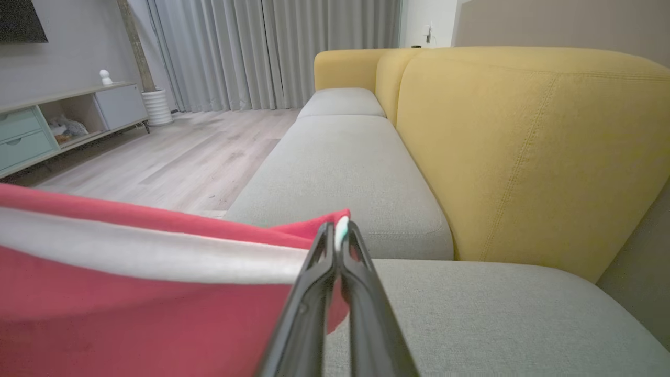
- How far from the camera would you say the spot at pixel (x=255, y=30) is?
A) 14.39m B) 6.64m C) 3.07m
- C
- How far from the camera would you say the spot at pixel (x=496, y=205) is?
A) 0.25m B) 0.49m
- B
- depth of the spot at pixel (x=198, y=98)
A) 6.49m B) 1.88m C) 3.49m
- C
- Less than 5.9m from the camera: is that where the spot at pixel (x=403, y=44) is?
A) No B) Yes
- B
